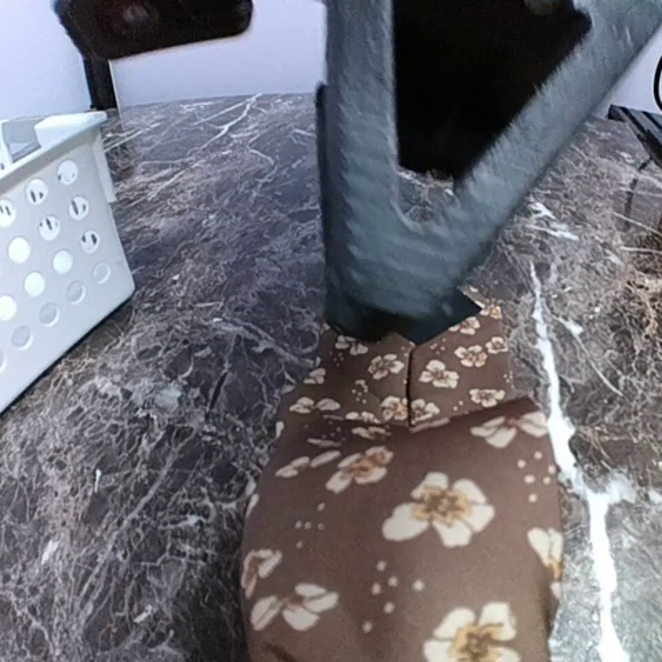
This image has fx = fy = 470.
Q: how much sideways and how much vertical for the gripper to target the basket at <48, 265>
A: Left by 13.5 cm / up by 5.2 cm.
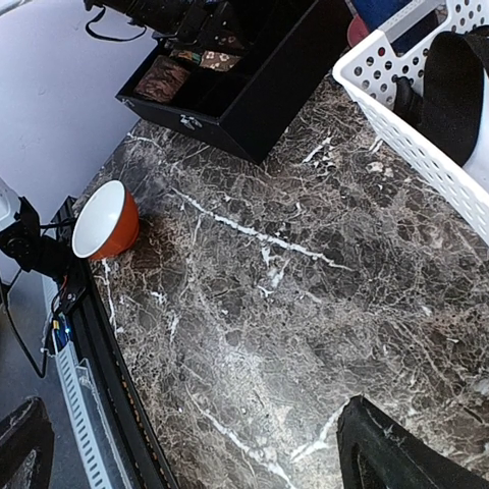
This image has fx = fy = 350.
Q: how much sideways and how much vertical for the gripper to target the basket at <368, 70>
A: Right by 14.5 cm / up by 11.5 cm.
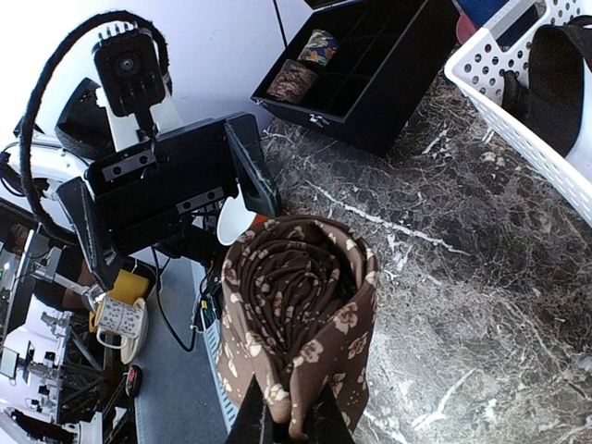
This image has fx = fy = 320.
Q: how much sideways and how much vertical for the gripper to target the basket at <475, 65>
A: Right by 16.7 cm / up by 11.7 cm.
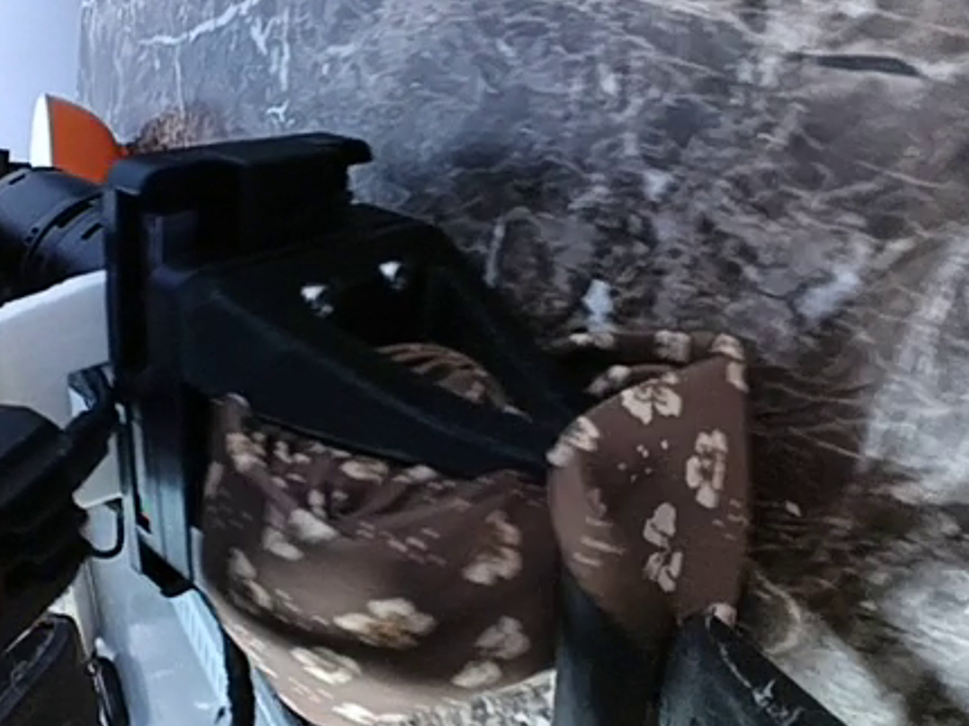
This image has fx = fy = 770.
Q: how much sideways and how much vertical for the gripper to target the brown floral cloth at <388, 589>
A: Right by 0.1 cm / up by 1.4 cm.
